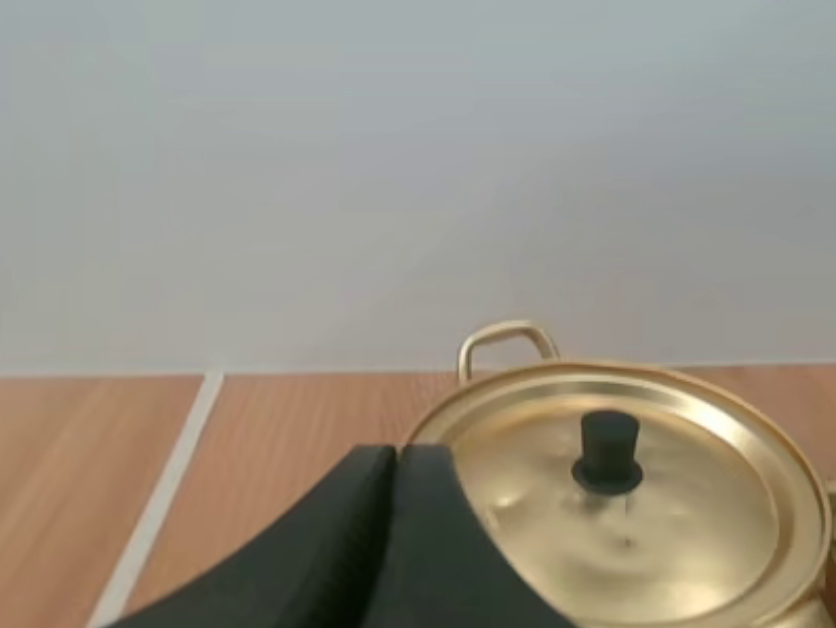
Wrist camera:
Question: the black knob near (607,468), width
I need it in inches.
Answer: 0.8 inches

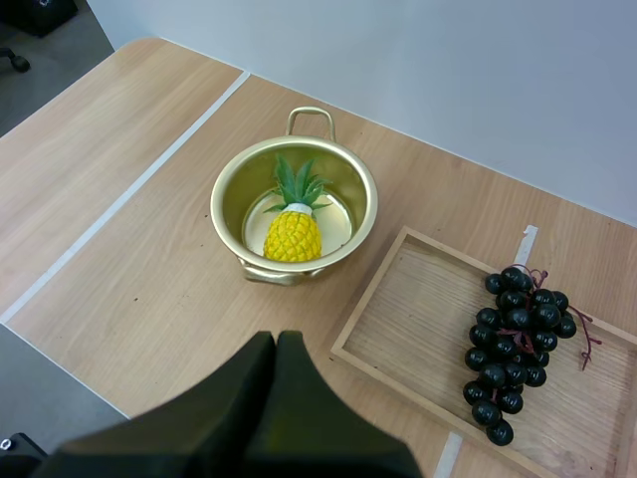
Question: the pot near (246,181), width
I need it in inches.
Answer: 6.5 inches

